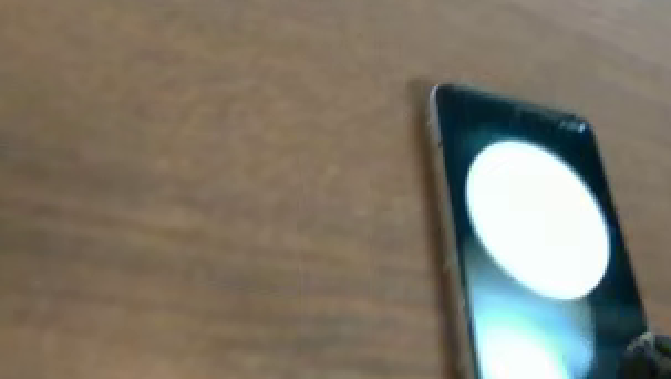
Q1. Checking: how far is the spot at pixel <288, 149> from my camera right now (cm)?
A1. 22.4 centimetres

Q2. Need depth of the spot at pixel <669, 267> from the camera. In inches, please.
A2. 10.7 inches

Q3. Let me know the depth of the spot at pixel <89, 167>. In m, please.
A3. 0.193 metres

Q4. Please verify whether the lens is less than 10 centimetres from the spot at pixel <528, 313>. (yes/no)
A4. no

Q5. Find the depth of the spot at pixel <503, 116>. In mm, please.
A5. 266 millimetres

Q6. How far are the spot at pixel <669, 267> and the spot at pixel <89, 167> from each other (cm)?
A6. 20.6 centimetres

